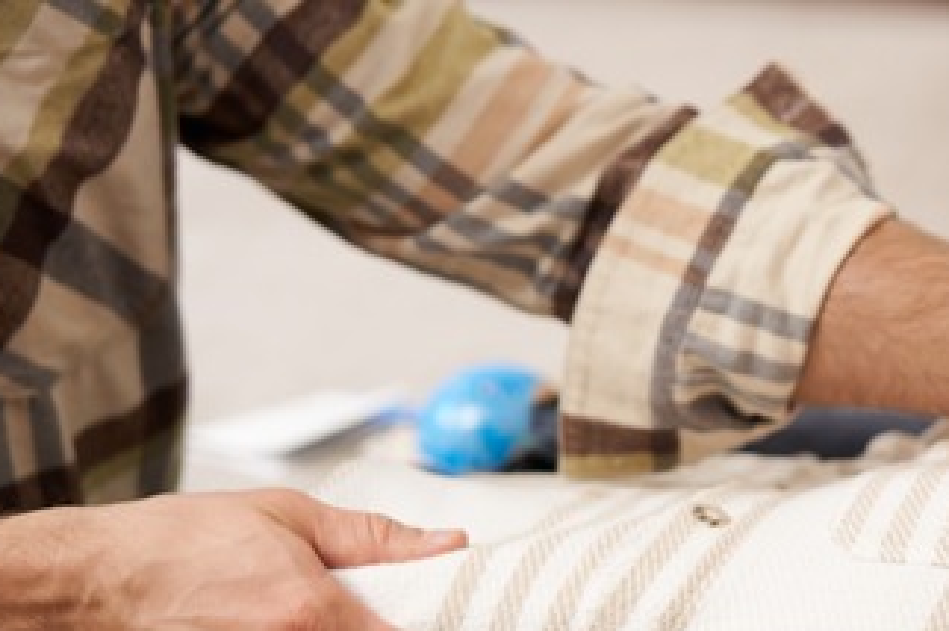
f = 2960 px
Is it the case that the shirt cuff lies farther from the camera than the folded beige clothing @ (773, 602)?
Yes

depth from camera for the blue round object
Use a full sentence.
From the lens, the blue round object is about 4.8 feet away.

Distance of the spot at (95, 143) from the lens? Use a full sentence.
The spot at (95, 143) appears at a camera distance of 4.3 feet.

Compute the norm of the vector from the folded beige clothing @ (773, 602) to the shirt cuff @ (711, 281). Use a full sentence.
The estimated distance from the shirt cuff @ (711, 281) to the folded beige clothing @ (773, 602) is 0.8 feet.

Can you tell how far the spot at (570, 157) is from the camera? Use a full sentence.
The distance between the camera and the spot at (570, 157) comes out to 4.4 feet.

